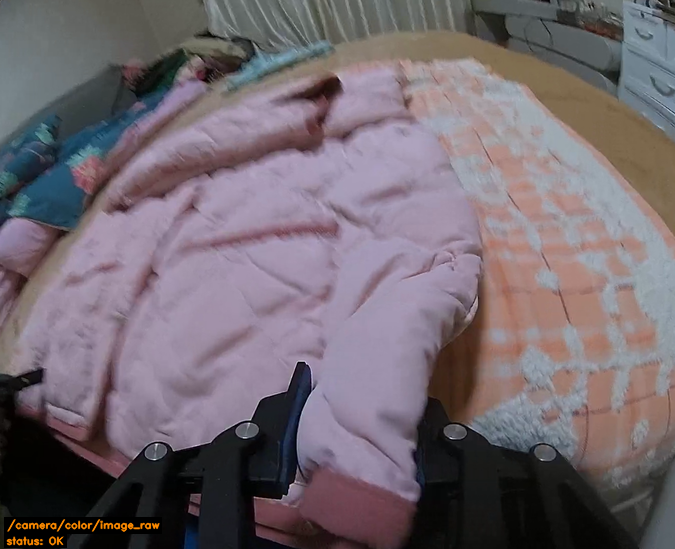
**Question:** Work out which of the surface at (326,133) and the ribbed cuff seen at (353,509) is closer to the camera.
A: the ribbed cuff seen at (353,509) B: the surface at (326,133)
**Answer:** A

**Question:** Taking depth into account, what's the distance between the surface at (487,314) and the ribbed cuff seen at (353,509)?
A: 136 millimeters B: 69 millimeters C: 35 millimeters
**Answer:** A

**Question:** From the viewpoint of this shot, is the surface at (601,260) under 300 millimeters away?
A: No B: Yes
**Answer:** B

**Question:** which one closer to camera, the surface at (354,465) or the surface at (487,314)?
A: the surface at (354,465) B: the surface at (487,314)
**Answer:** A

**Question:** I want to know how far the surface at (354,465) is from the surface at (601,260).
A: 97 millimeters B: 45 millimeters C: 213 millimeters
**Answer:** C

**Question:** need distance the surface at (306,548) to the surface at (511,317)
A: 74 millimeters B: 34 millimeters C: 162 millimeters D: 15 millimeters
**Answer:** C

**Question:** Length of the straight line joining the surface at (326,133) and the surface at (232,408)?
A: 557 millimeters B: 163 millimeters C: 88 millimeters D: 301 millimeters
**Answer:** D

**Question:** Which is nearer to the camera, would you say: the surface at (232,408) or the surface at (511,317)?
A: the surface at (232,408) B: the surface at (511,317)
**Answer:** A

